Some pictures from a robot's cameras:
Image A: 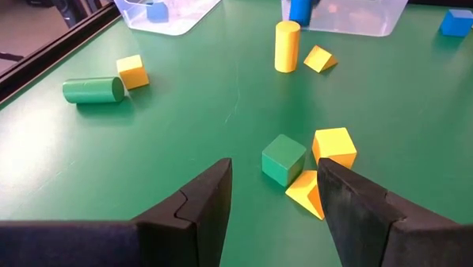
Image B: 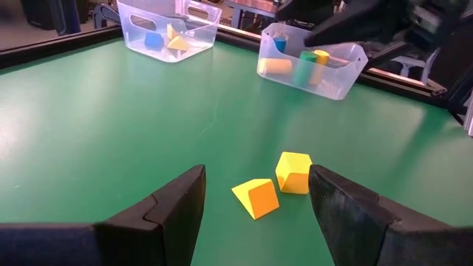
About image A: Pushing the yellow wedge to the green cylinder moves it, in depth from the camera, farther
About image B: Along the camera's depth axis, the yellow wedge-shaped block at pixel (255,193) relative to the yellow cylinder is closer.
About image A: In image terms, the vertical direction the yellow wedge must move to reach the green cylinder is up.
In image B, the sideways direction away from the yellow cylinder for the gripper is left.
